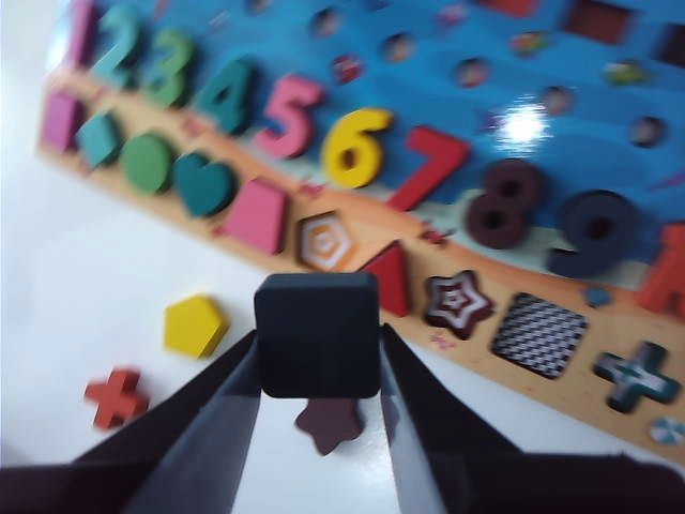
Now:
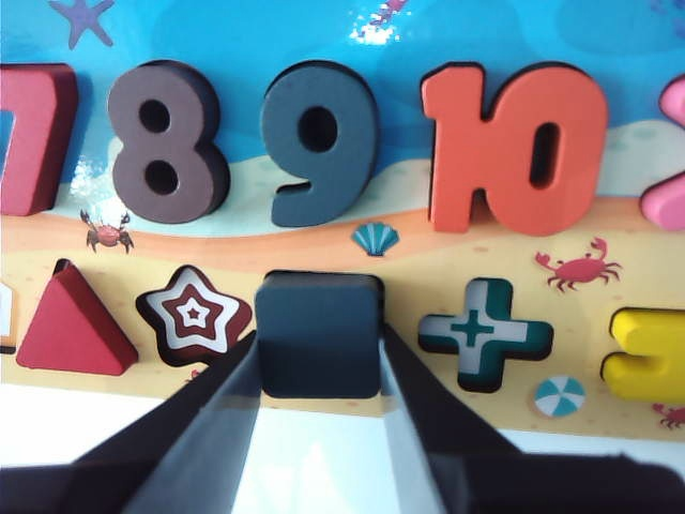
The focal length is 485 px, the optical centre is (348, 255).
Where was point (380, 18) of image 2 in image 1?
[656, 186]
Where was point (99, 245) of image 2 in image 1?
[424, 241]
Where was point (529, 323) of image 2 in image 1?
[667, 381]
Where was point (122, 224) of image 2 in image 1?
[446, 234]
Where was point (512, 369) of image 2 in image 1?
[645, 404]
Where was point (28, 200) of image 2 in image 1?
[409, 203]
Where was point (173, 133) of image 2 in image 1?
[515, 201]
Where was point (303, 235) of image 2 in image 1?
[553, 278]
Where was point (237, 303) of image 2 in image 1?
[486, 302]
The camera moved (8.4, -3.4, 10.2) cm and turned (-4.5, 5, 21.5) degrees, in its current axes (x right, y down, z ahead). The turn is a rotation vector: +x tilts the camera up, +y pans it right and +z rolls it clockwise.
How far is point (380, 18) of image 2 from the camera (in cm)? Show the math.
In image 1: (656, 186)
Lens distortion: small
Without the rotation = (656, 186) rotated by (4.5, -5, -21.5) degrees = (555, 53)
Disparity in x = 555 - 380 = 175 px
Pixels from centre = 555 - 348 = 207 px
Depth = (focal length × move right - pixels from centre × move ahead) / disparity = (485 × 8.4 - 207 × 10.2) / 175 = (4074 - 2111.4) / 175 = 1962.6 / 175 = 11.2 cm
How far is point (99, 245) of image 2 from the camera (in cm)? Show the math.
In image 1: (424, 241)
Lens distortion: small
Without the rotation = (424, 241) rotated by (4.5, -5, -21.5) degrees = (365, 185)
Disparity in x = 365 - 99 = 266 px
Pixels from centre = 365 - 348 = 17 px
Depth = (focal length × move right - pixels from centre × move ahead) / disparity = (485 × 8.4 - 17 × 10.2) / 266 = (4074 - 173.4) / 266 = 3900.6 / 266 = 14.7 cm
